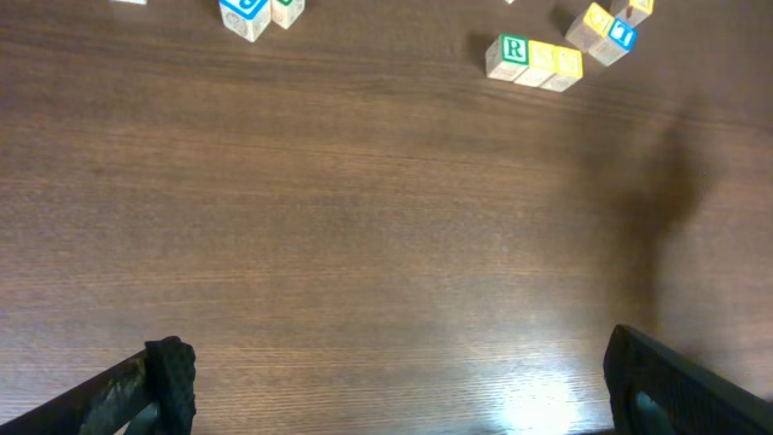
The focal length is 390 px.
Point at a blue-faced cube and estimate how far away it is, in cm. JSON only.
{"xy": [245, 22], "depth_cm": 31.9}
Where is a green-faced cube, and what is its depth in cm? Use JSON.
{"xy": [509, 50], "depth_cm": 37.6}
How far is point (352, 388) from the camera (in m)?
0.315
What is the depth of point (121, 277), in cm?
28.8
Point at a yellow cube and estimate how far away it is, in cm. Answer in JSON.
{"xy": [568, 76], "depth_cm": 39.4}
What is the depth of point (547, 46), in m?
0.388
